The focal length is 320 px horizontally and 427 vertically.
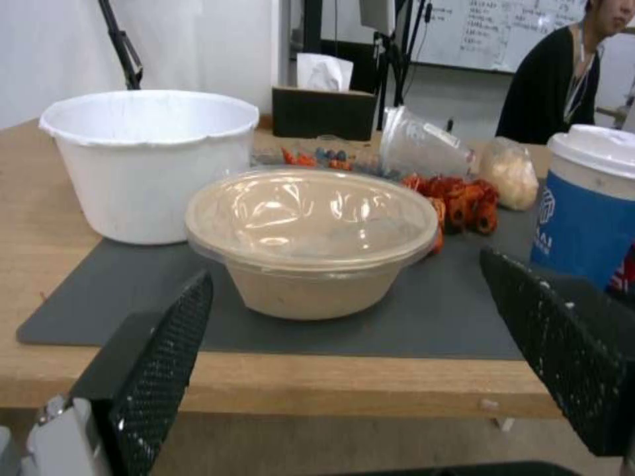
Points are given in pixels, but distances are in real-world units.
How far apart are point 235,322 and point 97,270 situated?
150 millimetres

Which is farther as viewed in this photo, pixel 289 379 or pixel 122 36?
pixel 122 36

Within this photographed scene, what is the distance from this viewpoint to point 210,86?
0.741 meters

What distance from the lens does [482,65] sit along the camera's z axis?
247.6 cm

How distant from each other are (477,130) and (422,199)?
9.749 feet

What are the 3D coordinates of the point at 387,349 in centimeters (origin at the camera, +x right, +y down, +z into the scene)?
(5.5, 6.3, 25.1)

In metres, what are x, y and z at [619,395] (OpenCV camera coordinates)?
(0.062, 0.024, 0.066)

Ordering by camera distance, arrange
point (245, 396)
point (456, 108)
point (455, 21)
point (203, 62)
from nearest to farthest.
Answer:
point (245, 396)
point (203, 62)
point (455, 21)
point (456, 108)

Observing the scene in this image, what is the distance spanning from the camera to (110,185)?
0.299 metres

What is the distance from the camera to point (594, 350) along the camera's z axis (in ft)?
0.229

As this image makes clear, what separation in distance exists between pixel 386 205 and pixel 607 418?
0.245 m

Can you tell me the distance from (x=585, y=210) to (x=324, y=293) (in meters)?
0.230

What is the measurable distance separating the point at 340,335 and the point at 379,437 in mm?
964

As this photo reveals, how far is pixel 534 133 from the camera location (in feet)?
5.627

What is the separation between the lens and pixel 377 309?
28.6cm

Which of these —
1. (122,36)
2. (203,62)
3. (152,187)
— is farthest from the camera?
(203,62)

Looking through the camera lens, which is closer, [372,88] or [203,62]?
[203,62]

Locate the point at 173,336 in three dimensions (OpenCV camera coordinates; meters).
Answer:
(-0.039, 0.019, 0.087)

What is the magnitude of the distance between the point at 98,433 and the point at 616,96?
3442 millimetres

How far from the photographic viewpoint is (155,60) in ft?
2.433

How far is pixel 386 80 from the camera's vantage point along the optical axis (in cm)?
229.4

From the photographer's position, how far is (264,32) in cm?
70.6

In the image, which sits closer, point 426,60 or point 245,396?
point 245,396
